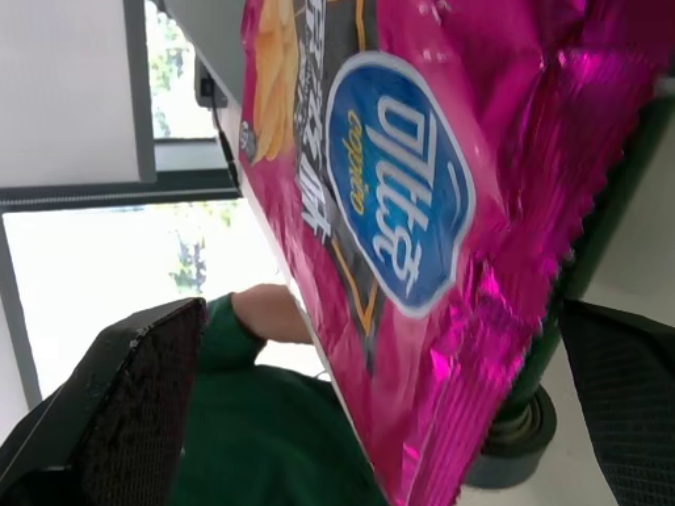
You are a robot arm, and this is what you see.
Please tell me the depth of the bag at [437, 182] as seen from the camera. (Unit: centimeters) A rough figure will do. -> 9 cm
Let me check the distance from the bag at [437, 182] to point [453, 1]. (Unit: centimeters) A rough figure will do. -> 3 cm
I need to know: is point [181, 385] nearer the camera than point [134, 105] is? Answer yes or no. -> Yes
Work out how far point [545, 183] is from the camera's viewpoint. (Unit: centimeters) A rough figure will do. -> 7 cm
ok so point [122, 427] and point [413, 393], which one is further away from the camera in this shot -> Point [413, 393]
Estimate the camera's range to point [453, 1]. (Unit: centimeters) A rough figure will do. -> 7 cm
